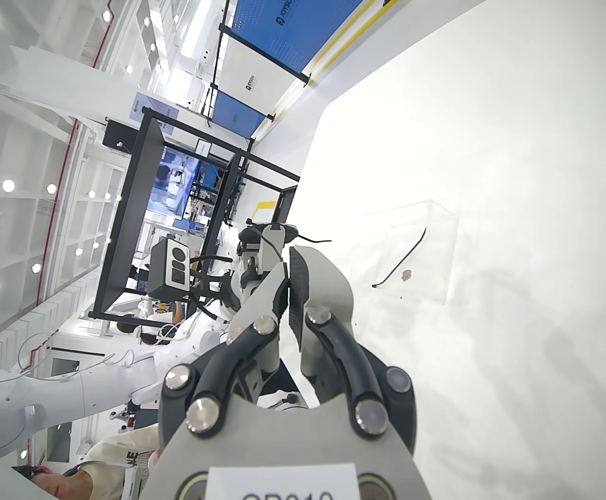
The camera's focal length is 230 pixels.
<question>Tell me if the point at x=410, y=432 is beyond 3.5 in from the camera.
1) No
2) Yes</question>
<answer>1) No</answer>
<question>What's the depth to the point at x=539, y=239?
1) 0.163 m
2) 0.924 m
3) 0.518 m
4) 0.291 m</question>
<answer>1) 0.163 m</answer>
